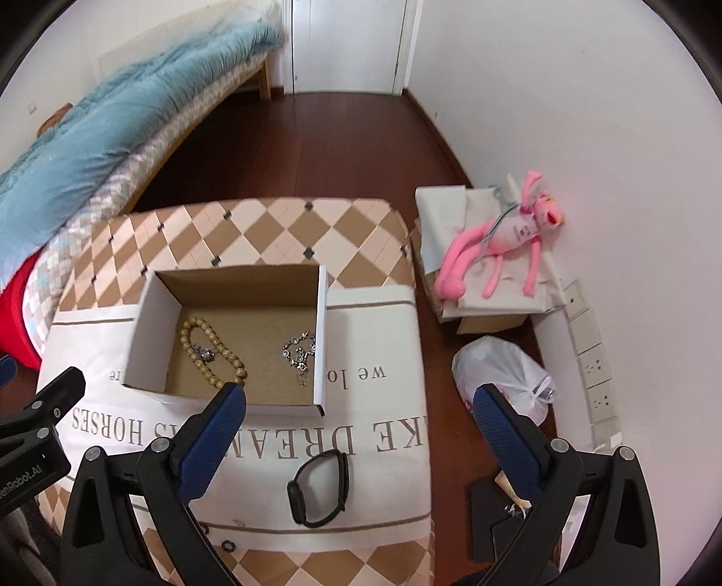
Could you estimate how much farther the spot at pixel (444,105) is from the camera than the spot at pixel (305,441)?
I'd say 0.919m.
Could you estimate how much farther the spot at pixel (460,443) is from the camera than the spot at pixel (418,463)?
I'd say 0.408m.
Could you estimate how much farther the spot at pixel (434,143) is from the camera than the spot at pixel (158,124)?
I'd say 0.878m.
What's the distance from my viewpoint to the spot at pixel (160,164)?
Looks like 0.581m.
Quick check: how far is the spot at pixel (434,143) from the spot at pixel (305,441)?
Just about 1.631m.
